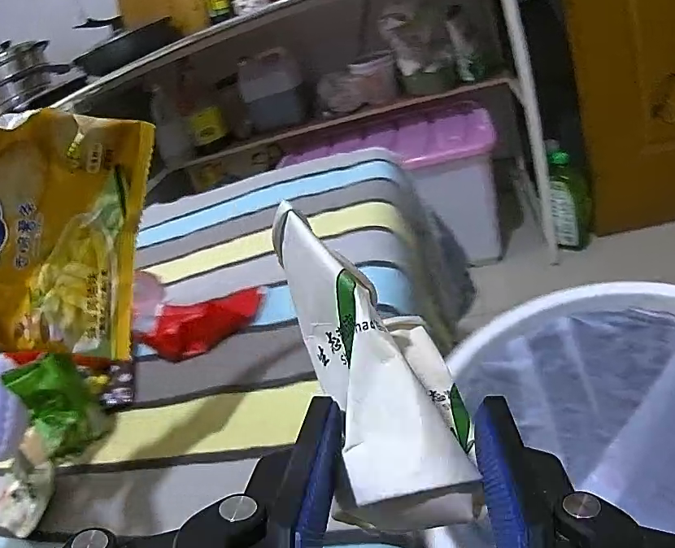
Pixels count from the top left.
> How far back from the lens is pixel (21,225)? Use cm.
The camera is 17.6 cm from pixel (21,225).
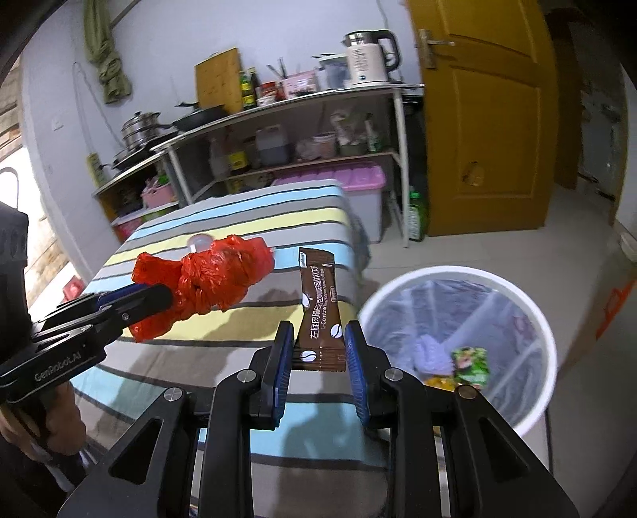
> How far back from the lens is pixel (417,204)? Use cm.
The camera is 101.0 cm from pixel (417,204).
